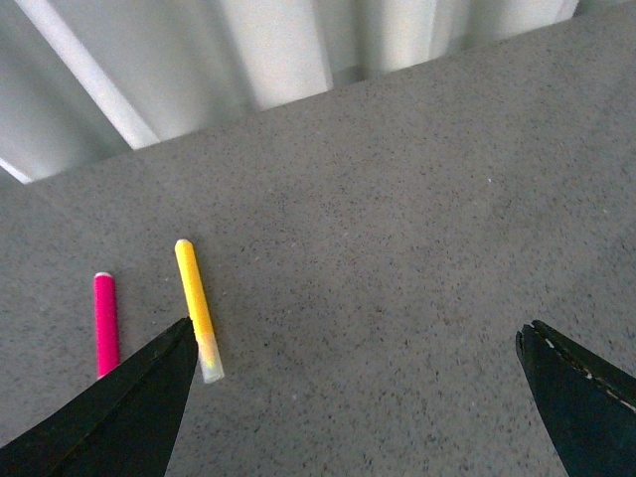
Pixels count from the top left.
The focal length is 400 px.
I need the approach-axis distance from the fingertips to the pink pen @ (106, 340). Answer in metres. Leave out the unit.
0.178
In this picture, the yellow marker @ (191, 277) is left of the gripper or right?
left
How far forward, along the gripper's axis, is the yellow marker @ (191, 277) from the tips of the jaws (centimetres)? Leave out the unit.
21.0
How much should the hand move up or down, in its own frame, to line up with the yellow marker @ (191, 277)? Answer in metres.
down: 0.131
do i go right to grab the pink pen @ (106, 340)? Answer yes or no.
no
